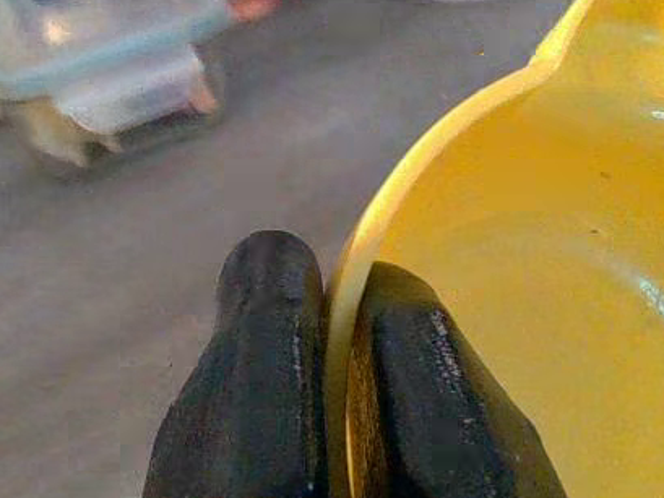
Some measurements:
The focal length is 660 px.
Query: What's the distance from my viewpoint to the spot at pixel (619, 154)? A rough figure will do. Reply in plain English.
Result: The depth of the spot at pixel (619, 154) is 13 centimetres.
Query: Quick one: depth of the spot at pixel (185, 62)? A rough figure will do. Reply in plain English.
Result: From the look of it, the spot at pixel (185, 62) is 25 centimetres from the camera.
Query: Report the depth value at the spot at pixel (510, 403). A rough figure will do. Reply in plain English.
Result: Along the camera's viewing axis, the spot at pixel (510, 403) is 7 centimetres out.
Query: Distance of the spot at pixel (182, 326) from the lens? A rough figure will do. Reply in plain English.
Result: The camera's distance to the spot at pixel (182, 326) comes out to 22 centimetres.
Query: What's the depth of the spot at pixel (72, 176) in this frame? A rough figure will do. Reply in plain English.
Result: Looking through the camera, the spot at pixel (72, 176) is about 28 centimetres away.
